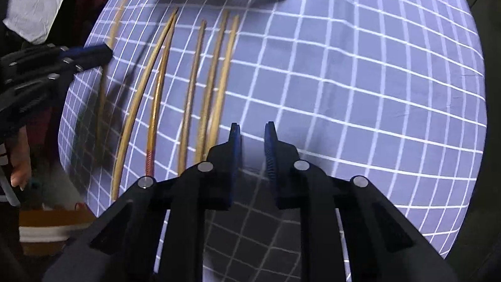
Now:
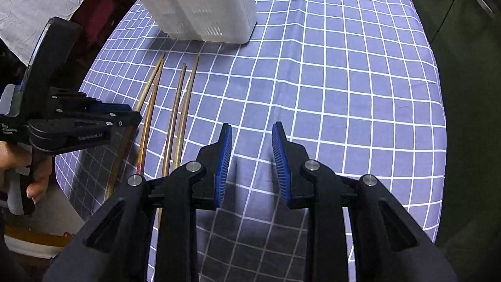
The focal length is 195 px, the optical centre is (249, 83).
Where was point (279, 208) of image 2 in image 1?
hidden
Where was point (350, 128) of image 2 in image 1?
[408, 116]
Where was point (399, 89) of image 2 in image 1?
[454, 77]
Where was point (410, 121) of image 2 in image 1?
[460, 115]
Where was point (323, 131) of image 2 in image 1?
[381, 118]
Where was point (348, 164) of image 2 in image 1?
[403, 160]
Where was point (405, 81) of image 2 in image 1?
[459, 68]
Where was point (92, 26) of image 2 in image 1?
out of view
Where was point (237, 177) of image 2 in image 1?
hidden
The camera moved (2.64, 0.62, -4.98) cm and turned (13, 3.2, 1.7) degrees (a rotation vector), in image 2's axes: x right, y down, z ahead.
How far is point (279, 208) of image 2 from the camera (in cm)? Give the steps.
Match in image 1: hidden, so can't triangulate
Depth ≈ 14.0 cm
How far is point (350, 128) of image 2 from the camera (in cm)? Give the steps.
Match in image 1: (408, 116)
Lens distortion: too large to triangulate
Depth ≈ 16.1 cm
